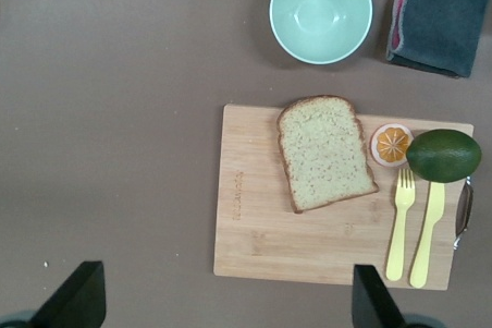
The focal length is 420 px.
The gap between the jaw tips and the orange slice is about 429 mm.
The sideways correction needed to align the end effector with the cutting board at pixel [263, 241] is 19 mm to the right.
To be level with the cutting board at pixel [263, 241], the gripper must still advance 399 mm.
